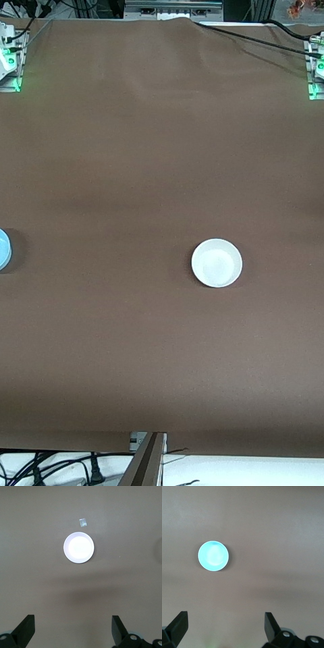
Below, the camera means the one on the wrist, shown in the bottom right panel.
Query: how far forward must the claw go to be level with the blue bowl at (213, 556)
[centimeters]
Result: 40.0 cm
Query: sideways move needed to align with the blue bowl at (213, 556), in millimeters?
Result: left by 81 mm
